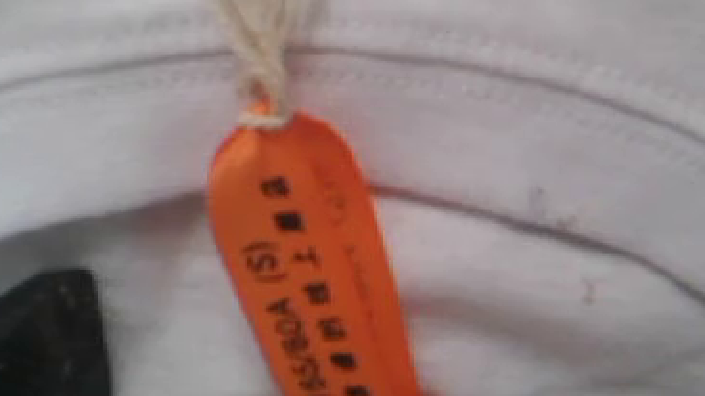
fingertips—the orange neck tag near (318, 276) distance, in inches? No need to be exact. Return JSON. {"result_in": 1}
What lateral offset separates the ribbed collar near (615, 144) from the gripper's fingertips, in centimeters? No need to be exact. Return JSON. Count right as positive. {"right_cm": 2}
